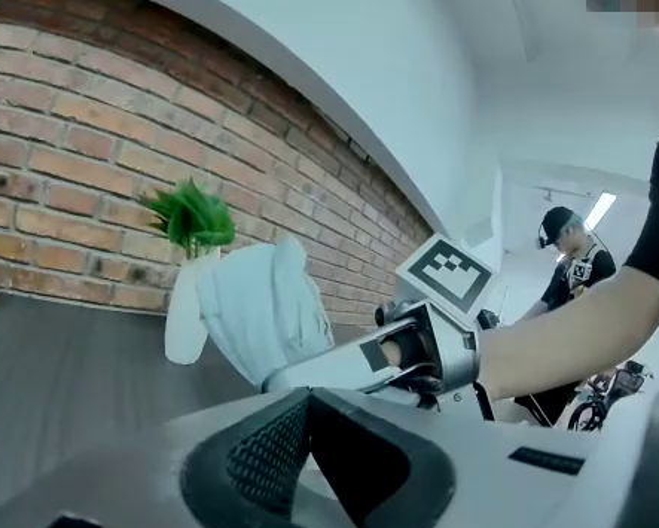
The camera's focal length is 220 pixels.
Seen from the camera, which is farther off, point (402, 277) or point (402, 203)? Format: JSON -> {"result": "point (402, 203)"}
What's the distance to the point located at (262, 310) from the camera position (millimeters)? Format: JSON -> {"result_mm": 150}
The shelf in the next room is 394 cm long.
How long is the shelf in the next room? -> The shelf in the next room is 394 cm long.
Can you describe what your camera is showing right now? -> A person's arm works a hand-held gripper with a black-and-white marker on it, next to a pale cloth and a green plant in a white vase on a dark surface by a brick wall, while someone in a black cap stands in the background.
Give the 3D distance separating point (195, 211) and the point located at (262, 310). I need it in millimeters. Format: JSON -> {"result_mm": 199}
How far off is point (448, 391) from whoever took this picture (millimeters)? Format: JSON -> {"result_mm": 121}
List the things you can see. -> Brick wall, green plant, white vase, pale cloth, grippers, square marker, arm, person in cap
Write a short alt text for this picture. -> A marker-tagged gripper beside a light cloth and a potted plant in front of a brick wall.
